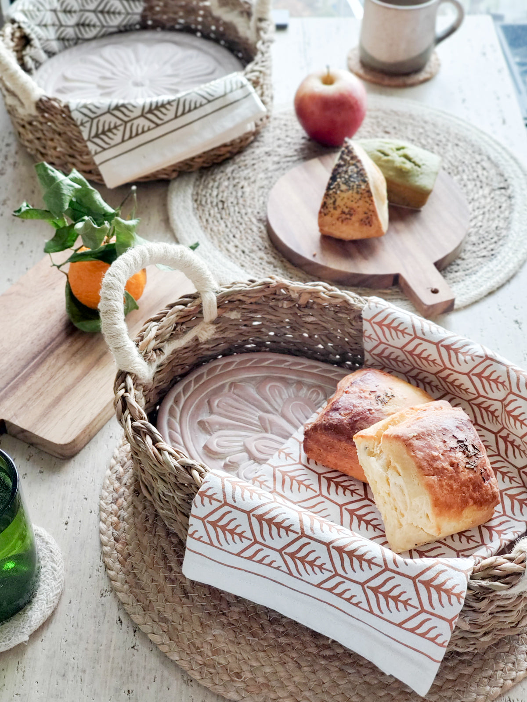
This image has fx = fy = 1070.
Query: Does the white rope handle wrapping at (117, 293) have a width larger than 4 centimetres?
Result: Yes.
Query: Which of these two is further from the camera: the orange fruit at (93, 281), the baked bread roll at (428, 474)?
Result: orange fruit
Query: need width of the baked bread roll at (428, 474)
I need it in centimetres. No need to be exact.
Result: 8
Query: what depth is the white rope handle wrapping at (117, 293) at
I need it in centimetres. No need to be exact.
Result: 73
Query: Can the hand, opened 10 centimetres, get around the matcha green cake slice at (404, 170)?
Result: Yes.
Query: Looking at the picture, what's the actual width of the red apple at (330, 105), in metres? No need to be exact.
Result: 0.08
